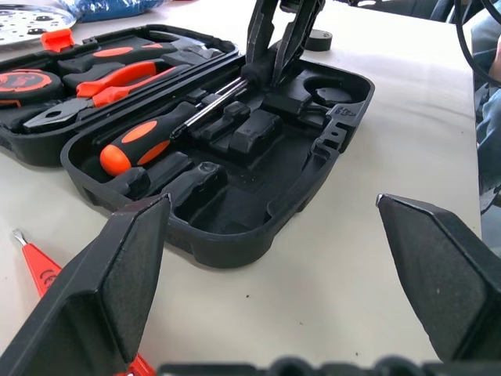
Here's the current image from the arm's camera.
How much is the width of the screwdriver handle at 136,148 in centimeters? 2.3 centimeters
